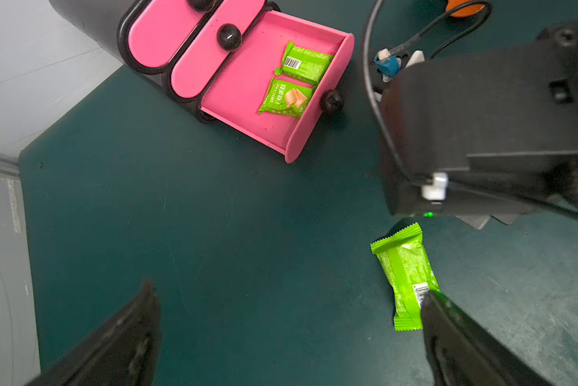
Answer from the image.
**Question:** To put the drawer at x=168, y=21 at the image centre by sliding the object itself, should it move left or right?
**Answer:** right

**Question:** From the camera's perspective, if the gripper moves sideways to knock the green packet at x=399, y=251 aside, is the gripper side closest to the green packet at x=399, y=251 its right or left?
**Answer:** right

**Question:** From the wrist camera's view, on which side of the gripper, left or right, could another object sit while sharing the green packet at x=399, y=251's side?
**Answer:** right

